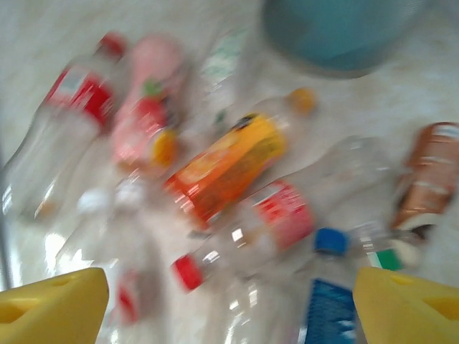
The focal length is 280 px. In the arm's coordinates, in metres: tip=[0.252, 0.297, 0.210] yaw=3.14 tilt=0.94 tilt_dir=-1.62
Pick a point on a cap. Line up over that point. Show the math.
Cap: pixel (185, 265)
Going straight down, the gripper lands at: (217, 308)
Offset right in the image ~ -0.029 m
Offset up in the image ~ 0.032 m
Image right, in the arm's axes = (cos(yaw), sin(yaw)) = (cos(3.14), sin(3.14)) = (-1.000, 0.002)
Image up, in the arm's axes = (-sin(yaw), cos(yaw)) = (-0.002, -1.000)
Move = offset right * image right + offset up * image up = -0.029 * (-1.000, 0.002) + 0.032 * (-0.002, -1.000) = (0.029, -0.032) m
Goal = tip + move = (0.252, 0.297) + (0.029, -0.032) = (0.281, 0.265) m
Length of the move = sqrt(0.029**2 + (-0.032)**2) = 0.043 m
Already lined up (within 0.02 m)? 0.043 >= 0.02, so no
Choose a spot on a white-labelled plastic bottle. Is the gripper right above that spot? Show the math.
White-labelled plastic bottle: pixel (263, 227)
Going straight down, the gripper lands at: (217, 308)
Offset right in the image ~ 0.038 m
Offset up in the image ~ 0.061 m
Image right, in the arm's axes = (cos(yaw), sin(yaw)) = (cos(3.14), sin(3.14)) = (-1.000, 0.002)
Image up, in the arm's axes = (-sin(yaw), cos(yaw)) = (-0.002, -1.000)
Move = offset right * image right + offset up * image up = 0.038 * (-1.000, 0.002) + 0.061 * (-0.002, -1.000) = (-0.038, -0.061) m
Goal = tip + move = (0.252, 0.297) + (-0.038, -0.061) = (0.214, 0.236) m
Length of the move = sqrt((-0.038)**2 + (-0.061)**2) = 0.072 m
Lined up (within 0.02 m)? 0.072 >= 0.02, so no
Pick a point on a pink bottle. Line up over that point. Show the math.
Pink bottle: pixel (144, 137)
Going straight down, the gripper lands at: (217, 308)
Offset right in the image ~ -0.073 m
Offset up in the image ~ 0.144 m
Image right, in the arm's axes = (cos(yaw), sin(yaw)) = (cos(3.14), sin(3.14)) = (-1.000, 0.002)
Image up, in the arm's axes = (-sin(yaw), cos(yaw)) = (-0.002, -1.000)
Move = offset right * image right + offset up * image up = -0.073 * (-1.000, 0.002) + 0.144 * (-0.002, -1.000) = (0.073, -0.144) m
Goal = tip + move = (0.252, 0.297) + (0.073, -0.144) = (0.325, 0.153) m
Length of the move = sqrt(0.073**2 + (-0.144)**2) = 0.161 m
Already lined up (within 0.02 m)? 0.161 >= 0.02, so no
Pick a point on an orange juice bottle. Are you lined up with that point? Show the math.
Orange juice bottle: pixel (217, 175)
Going straight down, the gripper lands at: (217, 308)
Offset right in the image ~ -0.003 m
Offset up in the image ~ 0.108 m
Image right, in the arm's axes = (cos(yaw), sin(yaw)) = (cos(3.14), sin(3.14)) = (-1.000, 0.002)
Image up, in the arm's axes = (-sin(yaw), cos(yaw)) = (-0.002, -1.000)
Move = offset right * image right + offset up * image up = -0.003 * (-1.000, 0.002) + 0.108 * (-0.002, -1.000) = (0.003, -0.108) m
Goal = tip + move = (0.252, 0.297) + (0.003, -0.108) = (0.255, 0.189) m
Length of the move = sqrt(0.003**2 + (-0.108)**2) = 0.108 m
Lined up (within 0.02 m)? 0.108 >= 0.02, so no
